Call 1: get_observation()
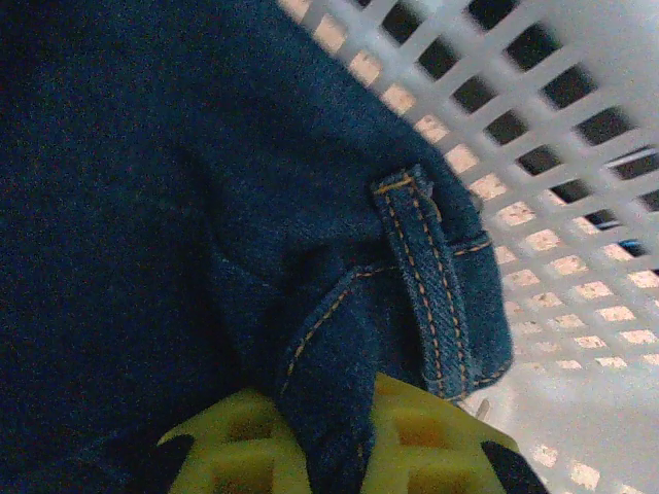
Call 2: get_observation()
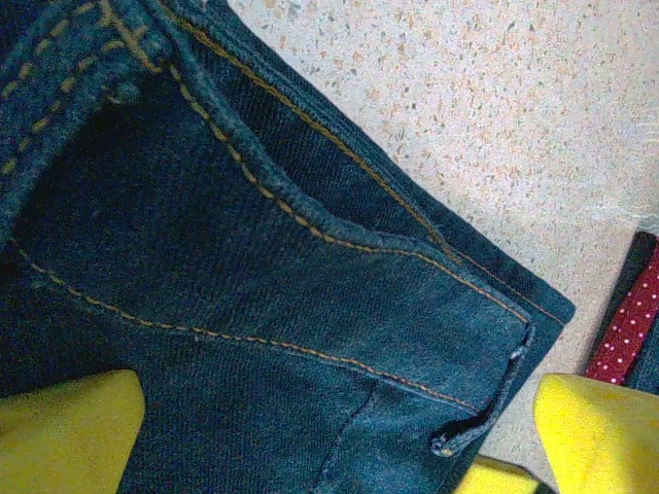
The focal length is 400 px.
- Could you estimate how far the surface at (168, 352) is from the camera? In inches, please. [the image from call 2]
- 4.4 inches
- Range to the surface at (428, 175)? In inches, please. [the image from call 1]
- 3.7 inches
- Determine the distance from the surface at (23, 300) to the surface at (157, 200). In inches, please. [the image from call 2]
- 1.5 inches
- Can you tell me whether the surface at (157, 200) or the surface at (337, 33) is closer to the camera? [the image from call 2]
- The surface at (157, 200)
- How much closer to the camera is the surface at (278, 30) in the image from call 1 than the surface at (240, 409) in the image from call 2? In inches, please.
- 1.8 inches
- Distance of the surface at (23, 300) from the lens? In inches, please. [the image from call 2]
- 3.7 inches
